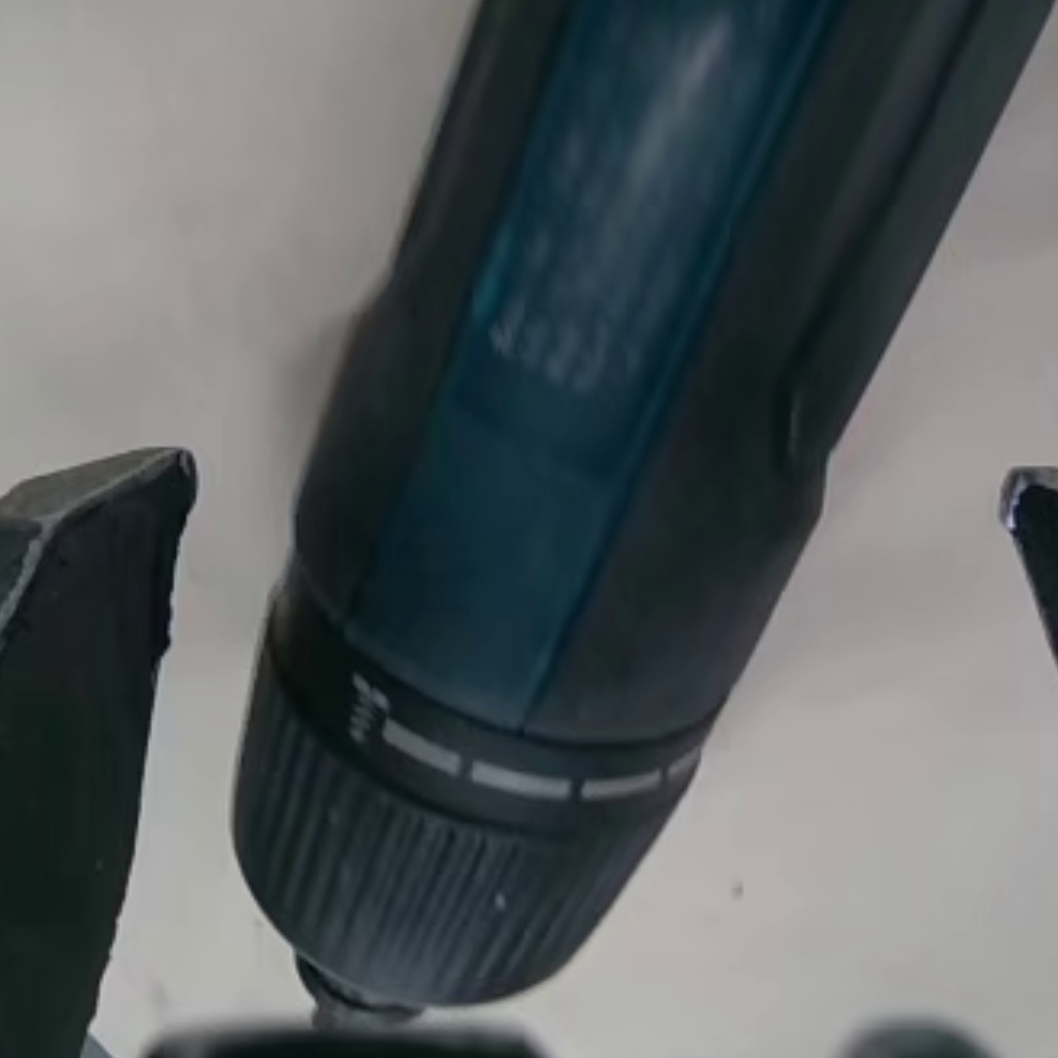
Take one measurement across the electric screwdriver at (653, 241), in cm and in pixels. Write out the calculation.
Real size ≈ 3.3 cm
Opposite edges: (434, 139), (883, 348)
Size in pixels = √((883 − 434)² + (348 − 139)²) = 495 px
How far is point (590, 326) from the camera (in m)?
0.080
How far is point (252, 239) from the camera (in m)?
0.111
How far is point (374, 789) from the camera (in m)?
0.095
